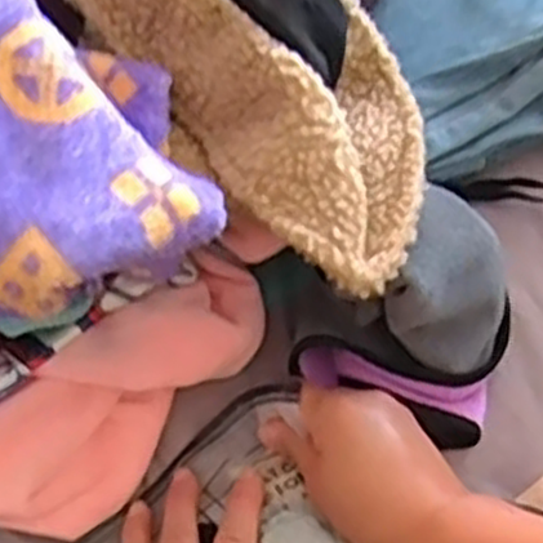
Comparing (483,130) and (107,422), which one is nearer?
(107,422)

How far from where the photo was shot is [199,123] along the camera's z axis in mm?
510

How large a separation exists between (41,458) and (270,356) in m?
0.142

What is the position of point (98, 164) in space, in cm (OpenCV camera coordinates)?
(-7.4, -4.5, 42.3)

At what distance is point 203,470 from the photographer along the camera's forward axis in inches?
20.75

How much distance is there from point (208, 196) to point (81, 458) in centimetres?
17.3

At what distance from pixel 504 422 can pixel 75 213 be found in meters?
0.278

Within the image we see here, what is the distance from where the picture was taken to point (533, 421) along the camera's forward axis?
549 mm

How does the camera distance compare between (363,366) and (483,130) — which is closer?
(363,366)

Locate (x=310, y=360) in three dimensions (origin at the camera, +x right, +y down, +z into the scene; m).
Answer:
(0.022, 0.051, 0.556)

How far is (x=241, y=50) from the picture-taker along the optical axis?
1.599 ft

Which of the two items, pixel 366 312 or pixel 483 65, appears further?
pixel 483 65

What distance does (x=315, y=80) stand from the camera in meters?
0.469

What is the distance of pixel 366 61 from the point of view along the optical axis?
565 millimetres

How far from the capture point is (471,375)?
54.1cm

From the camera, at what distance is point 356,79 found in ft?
1.850

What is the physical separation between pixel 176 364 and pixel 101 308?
5.0 cm

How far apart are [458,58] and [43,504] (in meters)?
0.366

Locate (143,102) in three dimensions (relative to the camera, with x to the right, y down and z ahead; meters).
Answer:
(-0.063, -0.082, 0.493)

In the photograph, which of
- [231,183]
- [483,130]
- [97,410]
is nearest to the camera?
[231,183]

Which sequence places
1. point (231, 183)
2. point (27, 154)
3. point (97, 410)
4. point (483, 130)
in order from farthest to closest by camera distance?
point (483, 130) > point (97, 410) > point (231, 183) > point (27, 154)

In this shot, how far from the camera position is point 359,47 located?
22.31 inches

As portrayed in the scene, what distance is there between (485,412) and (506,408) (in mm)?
15
